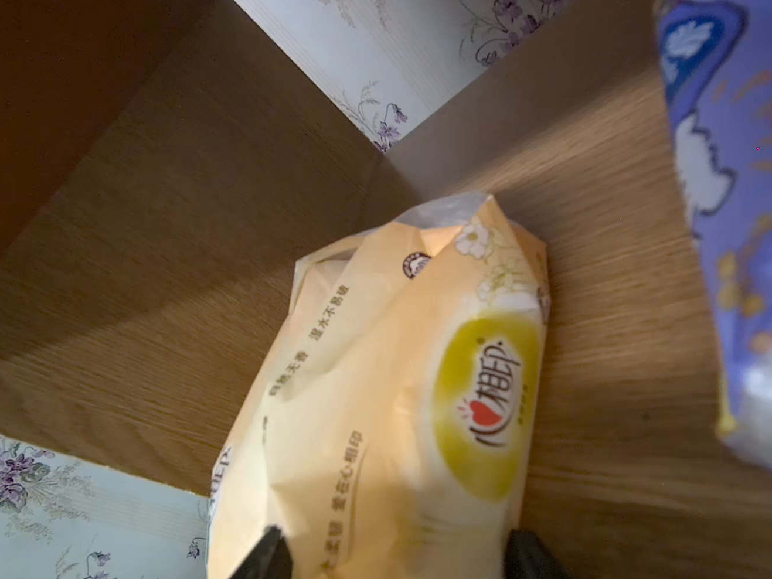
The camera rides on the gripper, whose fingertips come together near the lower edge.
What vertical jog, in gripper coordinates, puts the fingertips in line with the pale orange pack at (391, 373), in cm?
Up: 3.6 centimeters.
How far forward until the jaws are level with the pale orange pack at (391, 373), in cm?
Approximately 1.8 centimeters.
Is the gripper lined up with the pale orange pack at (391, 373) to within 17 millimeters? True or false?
False.
